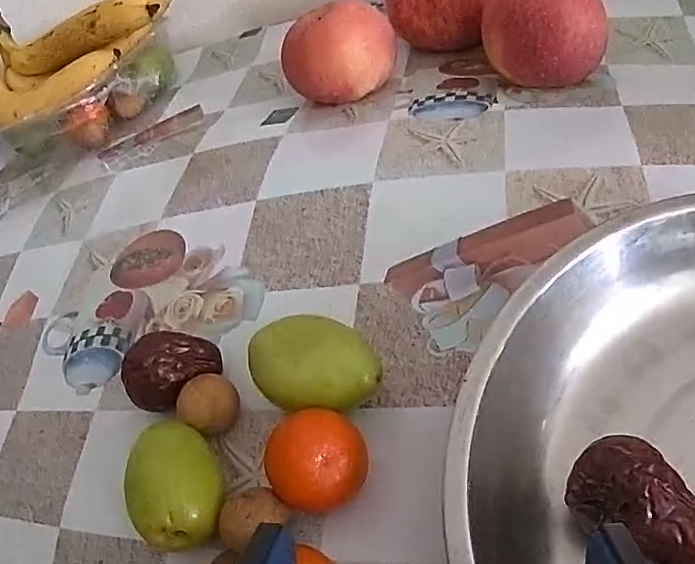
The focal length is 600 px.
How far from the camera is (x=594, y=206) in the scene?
0.832 ft

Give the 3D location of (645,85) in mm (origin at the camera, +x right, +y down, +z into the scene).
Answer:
(171, -125, 313)

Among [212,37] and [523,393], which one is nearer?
[523,393]

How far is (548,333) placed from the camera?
0.201 metres

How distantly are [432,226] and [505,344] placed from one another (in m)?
0.097

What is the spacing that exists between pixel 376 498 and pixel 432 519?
22 mm

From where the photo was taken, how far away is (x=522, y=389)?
0.634ft

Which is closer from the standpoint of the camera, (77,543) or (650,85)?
(77,543)

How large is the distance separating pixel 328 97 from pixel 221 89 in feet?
0.418

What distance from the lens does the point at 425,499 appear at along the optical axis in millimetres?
199

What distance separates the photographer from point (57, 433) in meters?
0.276

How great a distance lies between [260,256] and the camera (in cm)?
30.3

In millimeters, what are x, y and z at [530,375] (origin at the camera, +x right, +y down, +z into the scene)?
(62, 31, 196)

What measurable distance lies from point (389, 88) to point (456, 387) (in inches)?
9.00

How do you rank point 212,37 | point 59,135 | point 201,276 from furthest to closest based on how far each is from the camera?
point 212,37 → point 59,135 → point 201,276

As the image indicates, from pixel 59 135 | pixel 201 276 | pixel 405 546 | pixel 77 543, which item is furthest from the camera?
pixel 59 135

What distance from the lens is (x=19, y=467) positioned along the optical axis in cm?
27.1

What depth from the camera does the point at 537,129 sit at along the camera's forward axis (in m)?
0.301

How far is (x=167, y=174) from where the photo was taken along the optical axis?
382 mm

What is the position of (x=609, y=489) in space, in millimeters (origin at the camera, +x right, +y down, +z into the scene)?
(76, 59, 154)

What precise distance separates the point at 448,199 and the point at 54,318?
0.779 feet

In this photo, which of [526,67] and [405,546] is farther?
[526,67]

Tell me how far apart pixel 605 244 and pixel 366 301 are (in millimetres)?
106
